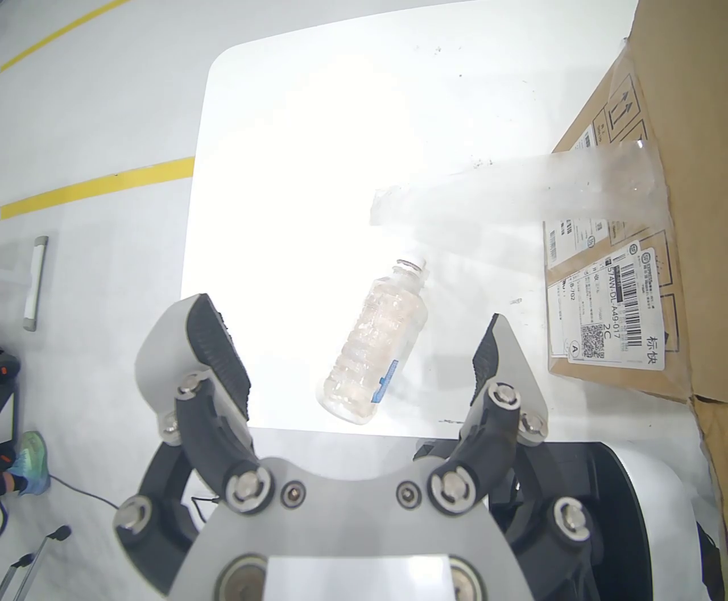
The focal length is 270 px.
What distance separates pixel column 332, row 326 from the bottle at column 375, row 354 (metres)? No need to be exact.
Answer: I get 0.09 m.
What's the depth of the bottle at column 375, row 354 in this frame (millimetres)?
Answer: That's 261 mm.
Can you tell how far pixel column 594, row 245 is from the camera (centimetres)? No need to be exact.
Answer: It's roughly 21 cm from the lens.
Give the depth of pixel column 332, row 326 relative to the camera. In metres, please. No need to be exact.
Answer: Roughly 0.33 m.
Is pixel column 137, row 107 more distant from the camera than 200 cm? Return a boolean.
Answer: false
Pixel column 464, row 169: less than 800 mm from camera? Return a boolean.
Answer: true
